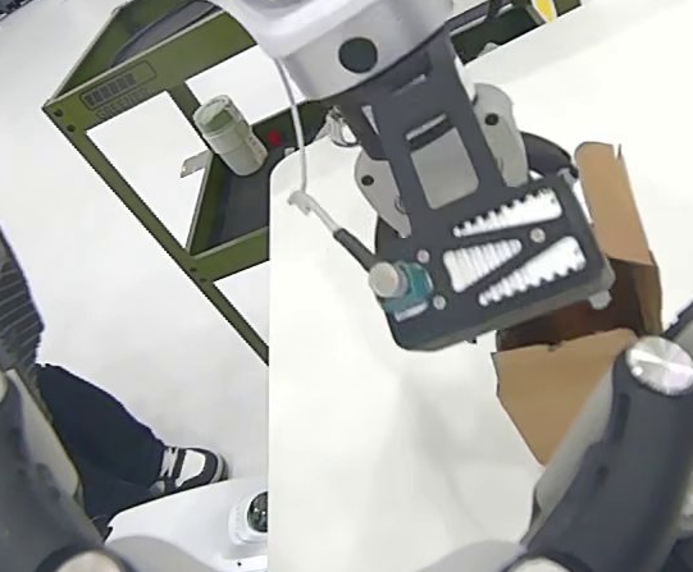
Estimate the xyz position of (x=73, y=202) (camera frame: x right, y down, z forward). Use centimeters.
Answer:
(-102.1, -30.8, 225.1)

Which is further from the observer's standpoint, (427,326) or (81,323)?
(81,323)

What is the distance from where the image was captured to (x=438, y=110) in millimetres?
212

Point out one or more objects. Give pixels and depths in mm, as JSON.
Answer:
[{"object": "carton", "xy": [552, 375], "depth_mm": 300}]

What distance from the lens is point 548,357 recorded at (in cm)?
29.3

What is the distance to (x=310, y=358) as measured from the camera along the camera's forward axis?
0.544 meters

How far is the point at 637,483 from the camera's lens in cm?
7.4

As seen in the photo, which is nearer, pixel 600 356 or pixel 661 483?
pixel 661 483

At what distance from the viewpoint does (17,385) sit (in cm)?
8.7

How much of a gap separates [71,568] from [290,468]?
17.15 inches

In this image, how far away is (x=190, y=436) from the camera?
1.349 metres

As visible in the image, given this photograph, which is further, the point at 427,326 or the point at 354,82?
the point at 354,82

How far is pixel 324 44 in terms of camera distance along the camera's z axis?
0.691ft

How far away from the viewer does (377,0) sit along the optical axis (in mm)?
198

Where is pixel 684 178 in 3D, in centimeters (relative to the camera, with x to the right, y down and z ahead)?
(25.4, -8.0, 45.1)

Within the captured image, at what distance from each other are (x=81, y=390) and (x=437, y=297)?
1.040 meters

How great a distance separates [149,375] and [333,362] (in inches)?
43.77

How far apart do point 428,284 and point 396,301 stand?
0.037ft
